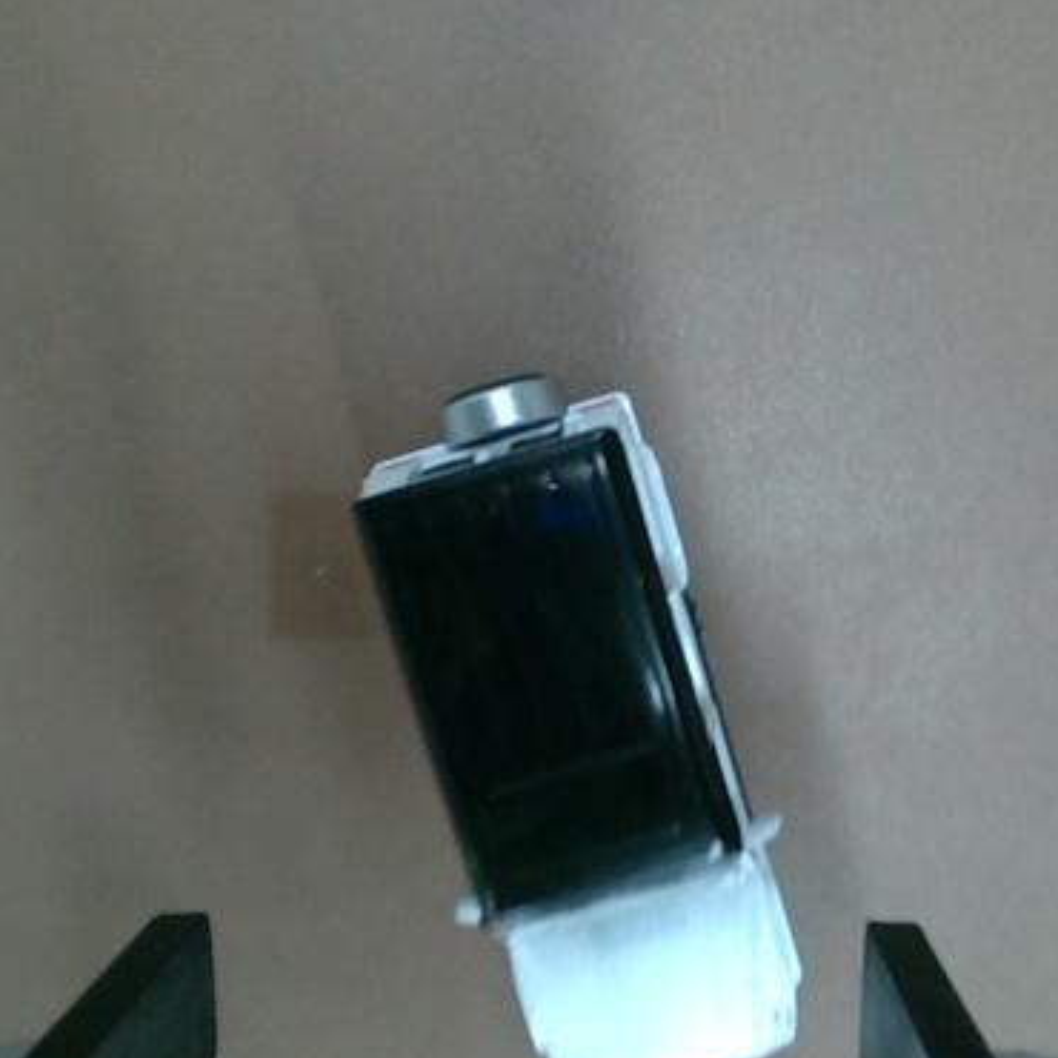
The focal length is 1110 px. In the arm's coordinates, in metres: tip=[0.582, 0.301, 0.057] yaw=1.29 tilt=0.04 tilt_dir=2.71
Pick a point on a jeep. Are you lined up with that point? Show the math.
Jeep: at (579, 767)
Where the gripper would land: (552, 921)
Error right in the picture: about 0.005 m
Error up in the picture: about 0.025 m
Picture right, in the arm's axes = (cos(yaw), sin(yaw)) = (cos(1.29), sin(1.29)) = (0.277, 0.961)
Picture up, in the arm's axes = (-sin(yaw), cos(yaw)) = (-0.961, 0.277)
Move = error right * picture right + error up * picture up = 0.005 * (0.277, 0.961) + 0.025 * (-0.961, 0.277) = (-0.023, 0.012) m
Target = tip + move = (0.582, 0.301) + (-0.023, 0.012) = (0.559, 0.313) m
Distance to move = sqrt((-0.023)^2 + 0.012^2) = 0.026 m
Lined up (within 0.02 m)? 0.026 >= 0.02, so no
